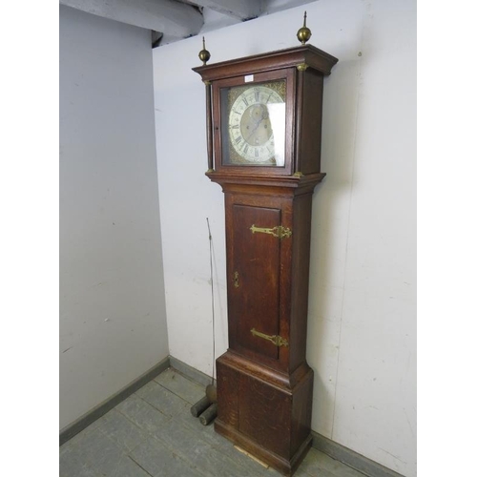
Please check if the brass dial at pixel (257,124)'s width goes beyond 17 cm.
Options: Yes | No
Yes
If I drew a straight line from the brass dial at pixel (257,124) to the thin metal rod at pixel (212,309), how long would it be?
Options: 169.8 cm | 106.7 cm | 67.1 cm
106.7 cm
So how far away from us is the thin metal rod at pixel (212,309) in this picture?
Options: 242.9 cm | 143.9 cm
242.9 cm
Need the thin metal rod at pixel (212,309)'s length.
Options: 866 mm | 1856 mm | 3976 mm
866 mm
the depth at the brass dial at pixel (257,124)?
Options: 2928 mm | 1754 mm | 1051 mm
1754 mm
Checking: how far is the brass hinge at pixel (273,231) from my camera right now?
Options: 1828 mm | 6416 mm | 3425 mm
1828 mm
